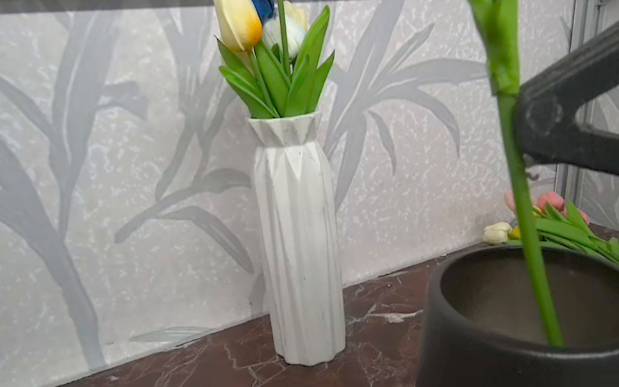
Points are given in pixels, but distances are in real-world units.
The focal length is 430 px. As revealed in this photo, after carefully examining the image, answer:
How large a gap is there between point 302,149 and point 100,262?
0.284 meters

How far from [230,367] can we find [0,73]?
0.353 m

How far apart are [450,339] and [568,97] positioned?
0.070 meters

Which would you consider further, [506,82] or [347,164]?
[347,164]

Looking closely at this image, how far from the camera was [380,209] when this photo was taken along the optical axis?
2.157 feet

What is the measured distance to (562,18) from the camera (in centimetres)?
72.8

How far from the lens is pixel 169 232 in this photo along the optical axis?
538 millimetres

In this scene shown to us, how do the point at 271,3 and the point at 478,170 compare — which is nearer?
the point at 271,3

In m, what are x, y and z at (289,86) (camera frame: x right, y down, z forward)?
(-0.015, -0.083, 0.388)

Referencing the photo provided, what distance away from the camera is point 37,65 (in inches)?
18.16

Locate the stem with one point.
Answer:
[527, 222]

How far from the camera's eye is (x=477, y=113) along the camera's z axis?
2.302ft

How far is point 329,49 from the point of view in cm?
58.3

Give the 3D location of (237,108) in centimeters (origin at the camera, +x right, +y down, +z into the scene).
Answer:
(-8.6, -9.2, 54.9)

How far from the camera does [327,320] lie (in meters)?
0.438

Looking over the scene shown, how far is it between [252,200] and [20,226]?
0.834 feet

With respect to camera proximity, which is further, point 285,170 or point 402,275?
point 402,275

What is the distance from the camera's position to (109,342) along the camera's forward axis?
0.527m
